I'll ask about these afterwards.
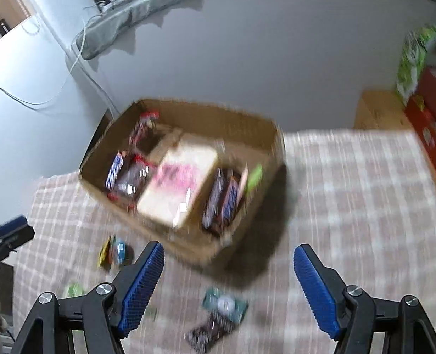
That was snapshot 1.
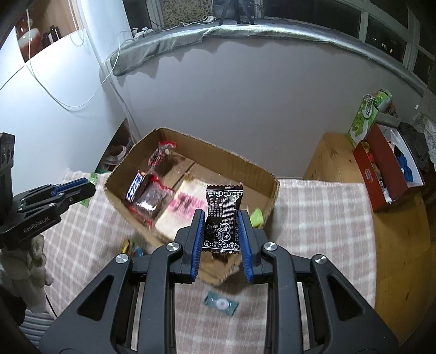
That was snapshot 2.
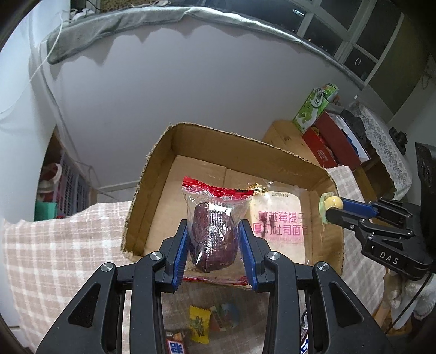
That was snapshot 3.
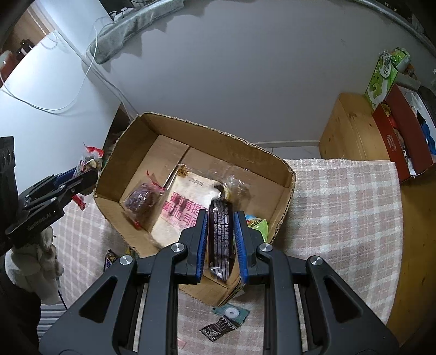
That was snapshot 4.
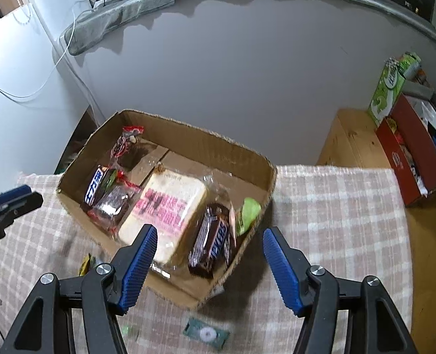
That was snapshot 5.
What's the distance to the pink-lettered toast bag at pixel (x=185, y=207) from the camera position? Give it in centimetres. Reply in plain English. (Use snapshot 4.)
Its depth is about 19.5cm.

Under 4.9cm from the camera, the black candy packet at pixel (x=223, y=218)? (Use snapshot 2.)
no

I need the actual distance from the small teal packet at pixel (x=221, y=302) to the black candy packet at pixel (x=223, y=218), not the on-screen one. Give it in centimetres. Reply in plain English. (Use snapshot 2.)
~16.7cm

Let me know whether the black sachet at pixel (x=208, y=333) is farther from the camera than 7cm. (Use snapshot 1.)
yes

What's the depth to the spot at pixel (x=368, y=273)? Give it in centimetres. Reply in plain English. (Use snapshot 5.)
The camera is 18.2cm from the spot at pixel (x=368, y=273).

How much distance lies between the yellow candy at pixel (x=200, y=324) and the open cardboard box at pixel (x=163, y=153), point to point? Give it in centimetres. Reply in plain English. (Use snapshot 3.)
That's roughly 21.1cm.

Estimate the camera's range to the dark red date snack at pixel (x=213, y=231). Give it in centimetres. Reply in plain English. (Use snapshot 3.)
Somewhere near 10.2cm.

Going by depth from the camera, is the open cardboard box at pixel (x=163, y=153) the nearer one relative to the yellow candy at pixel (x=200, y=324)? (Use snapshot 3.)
no

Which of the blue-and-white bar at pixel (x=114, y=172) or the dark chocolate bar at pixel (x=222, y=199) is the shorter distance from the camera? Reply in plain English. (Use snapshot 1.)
Pretty sure it's the dark chocolate bar.

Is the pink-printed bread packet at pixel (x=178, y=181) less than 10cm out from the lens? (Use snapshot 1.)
no

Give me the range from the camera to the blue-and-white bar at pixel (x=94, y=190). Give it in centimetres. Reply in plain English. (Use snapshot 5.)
Roughly 25.8cm from the viewpoint.

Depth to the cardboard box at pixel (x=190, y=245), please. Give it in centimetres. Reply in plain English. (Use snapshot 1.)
I'd say 23.6cm.

